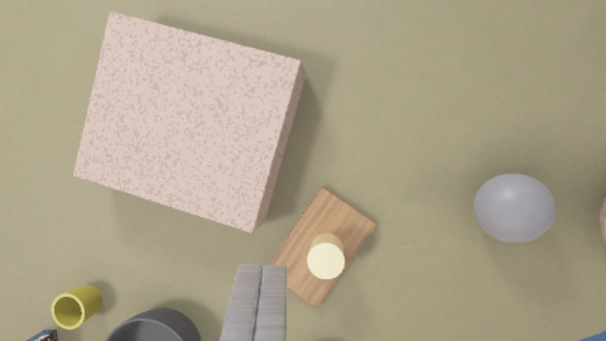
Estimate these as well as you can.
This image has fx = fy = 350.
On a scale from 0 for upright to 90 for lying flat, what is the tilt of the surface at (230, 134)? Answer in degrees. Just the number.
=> 90
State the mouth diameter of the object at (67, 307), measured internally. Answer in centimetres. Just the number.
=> 2.9
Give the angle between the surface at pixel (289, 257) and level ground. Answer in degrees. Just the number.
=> 0
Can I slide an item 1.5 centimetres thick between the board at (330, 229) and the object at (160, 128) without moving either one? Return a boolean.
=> true
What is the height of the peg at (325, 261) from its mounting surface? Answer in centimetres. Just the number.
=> 3.6
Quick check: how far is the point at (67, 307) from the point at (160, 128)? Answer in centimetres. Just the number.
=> 21.1
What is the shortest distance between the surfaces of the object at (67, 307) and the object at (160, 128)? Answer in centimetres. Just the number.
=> 11.3
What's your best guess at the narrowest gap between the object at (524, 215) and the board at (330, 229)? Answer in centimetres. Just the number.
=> 7.7
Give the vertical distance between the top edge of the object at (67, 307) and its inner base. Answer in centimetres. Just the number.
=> 2.1
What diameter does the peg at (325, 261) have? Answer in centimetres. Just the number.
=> 2.9
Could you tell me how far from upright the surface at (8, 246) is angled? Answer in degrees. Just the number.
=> 90
